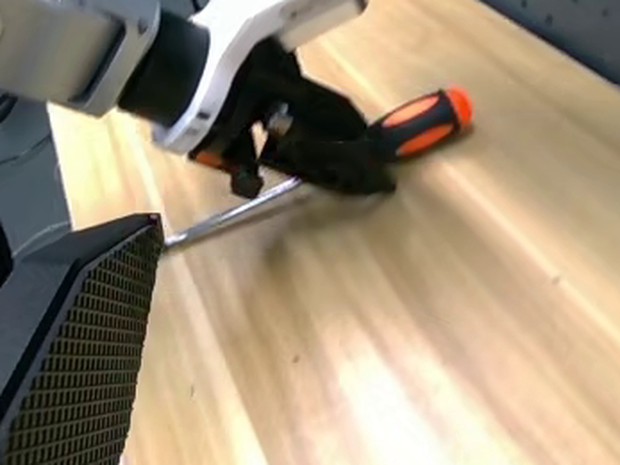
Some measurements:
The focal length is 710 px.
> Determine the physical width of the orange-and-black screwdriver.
3 cm
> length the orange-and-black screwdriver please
5 cm
